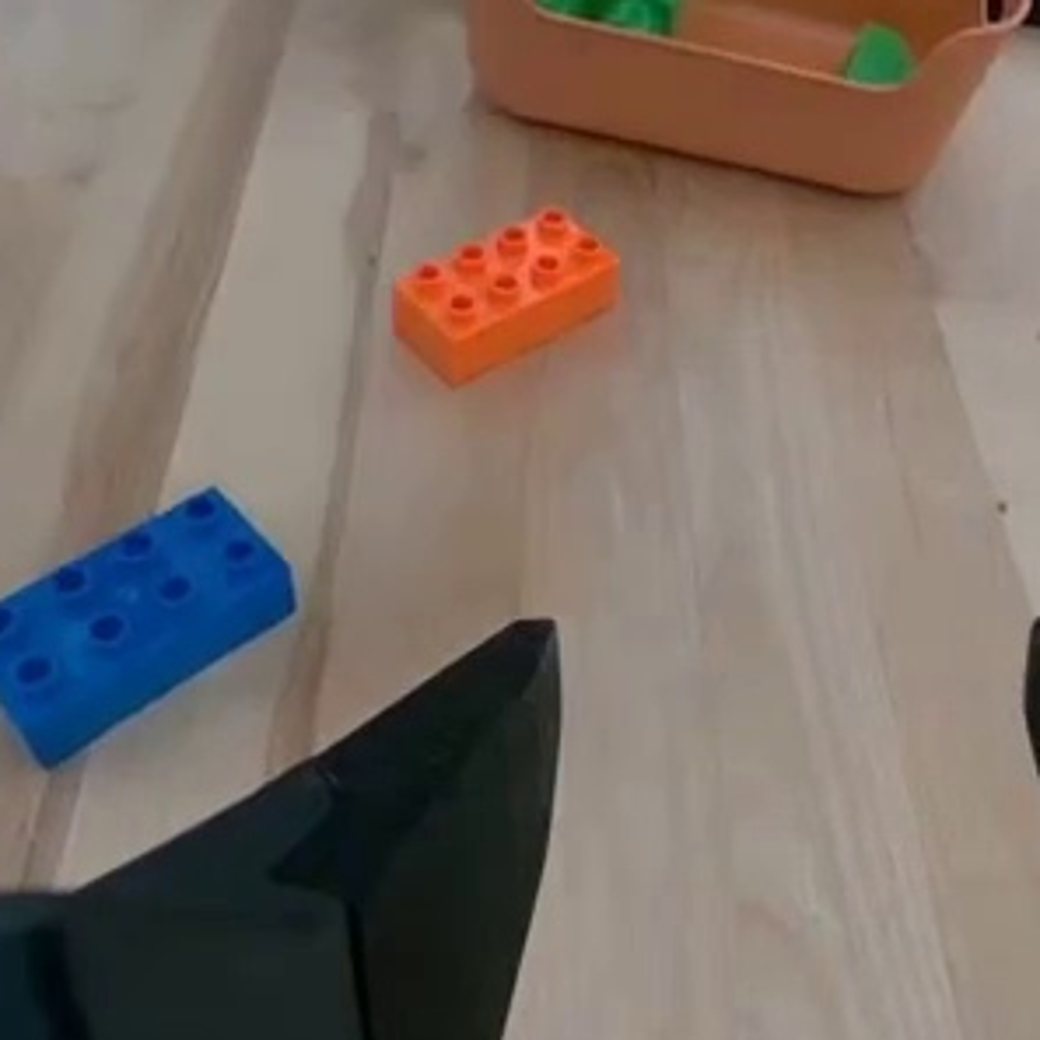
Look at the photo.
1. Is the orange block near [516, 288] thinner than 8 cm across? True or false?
true
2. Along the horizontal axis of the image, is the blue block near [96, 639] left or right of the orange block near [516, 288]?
left
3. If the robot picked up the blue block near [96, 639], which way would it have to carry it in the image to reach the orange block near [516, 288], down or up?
up
